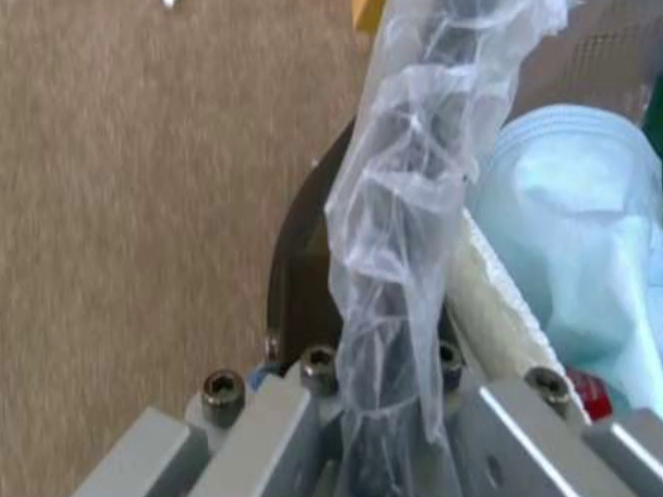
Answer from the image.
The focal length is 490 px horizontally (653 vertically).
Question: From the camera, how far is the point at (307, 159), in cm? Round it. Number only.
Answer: 41

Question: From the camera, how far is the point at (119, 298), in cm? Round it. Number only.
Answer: 34

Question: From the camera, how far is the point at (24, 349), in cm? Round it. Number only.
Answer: 32

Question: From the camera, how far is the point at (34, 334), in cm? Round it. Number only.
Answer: 32

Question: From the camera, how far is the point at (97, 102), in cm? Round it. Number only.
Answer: 37

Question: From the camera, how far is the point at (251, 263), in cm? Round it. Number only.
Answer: 37

